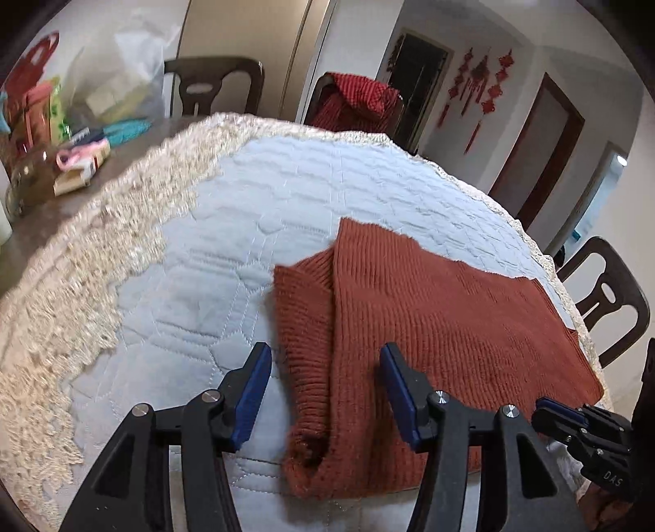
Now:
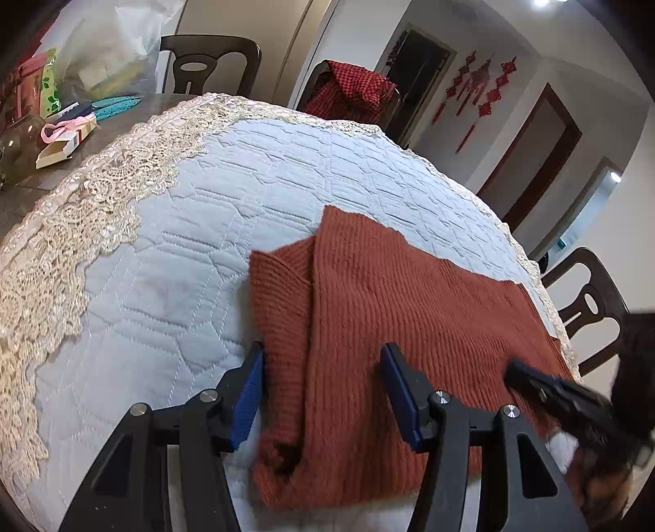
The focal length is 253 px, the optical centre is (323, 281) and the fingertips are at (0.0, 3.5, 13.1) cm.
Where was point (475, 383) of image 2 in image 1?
[492, 377]
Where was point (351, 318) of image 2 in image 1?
[371, 322]
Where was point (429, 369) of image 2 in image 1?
[446, 366]
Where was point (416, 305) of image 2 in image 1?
[432, 306]
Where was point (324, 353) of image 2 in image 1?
[346, 354]
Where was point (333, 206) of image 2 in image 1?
[348, 218]
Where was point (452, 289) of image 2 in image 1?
[467, 290]
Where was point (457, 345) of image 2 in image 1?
[473, 342]
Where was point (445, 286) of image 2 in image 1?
[460, 287]
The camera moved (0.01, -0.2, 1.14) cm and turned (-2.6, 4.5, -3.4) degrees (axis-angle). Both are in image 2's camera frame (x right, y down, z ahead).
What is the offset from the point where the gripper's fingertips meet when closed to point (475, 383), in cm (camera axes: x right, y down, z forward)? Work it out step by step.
Match in image 1: (492, 377)
Lens distortion: too large to triangulate
Estimated depth ≈ 13.1 cm
Right of the camera ≈ 9.7 cm
Down from the camera ≈ 6.5 cm
Offset = (right, down, depth) - fingertips = (9.7, 6.5, 13.1) - (0.0, 3.5, 13.1) = (9.7, 3.0, 0.0) cm
Between the fingers? no
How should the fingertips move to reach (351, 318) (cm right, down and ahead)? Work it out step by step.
Match in image 1: (371, 322)
Lens distortion: small
Corrected for the turn = (371, 322) rotated by (2.6, -4.5, 3.4) degrees = (348, 312)
Parallax in y = 312 - 318 = -6 px, too small to triangulate
Estimated depth ≈ 13.0 cm
Right of the camera = (x - centre x) × depth / focal length = (351 - 323) × 13.0 / 253 = 1.4 cm
Down from the camera = (y - centre y) × depth / focal length = (318 - 281) × 13.0 / 253 = 1.9 cm
Offset = (right, down, depth) - fingertips = (1.4, 1.9, 13.0) - (0.0, 3.5, 13.1) = (1.4, -1.6, -0.1) cm
Between the fingers? maybe
